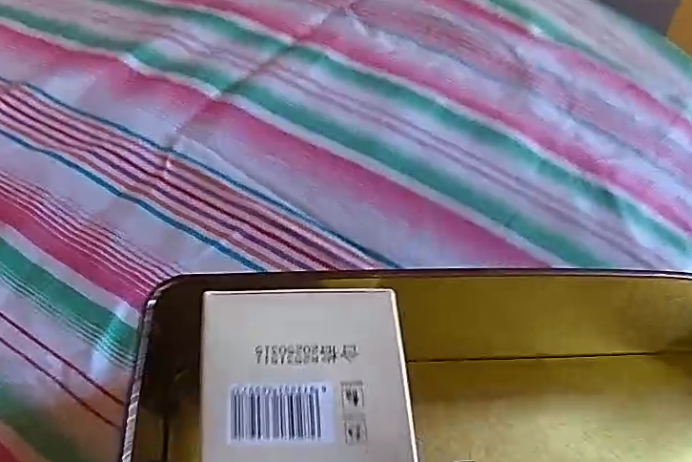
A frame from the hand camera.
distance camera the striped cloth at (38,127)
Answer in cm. About 25.5 cm.
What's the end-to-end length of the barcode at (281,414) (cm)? About 2.4 cm.
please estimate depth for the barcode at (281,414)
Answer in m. About 0.135 m.
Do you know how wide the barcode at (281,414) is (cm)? About 1.4 cm.
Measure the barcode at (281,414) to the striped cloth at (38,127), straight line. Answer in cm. About 20.9 cm.
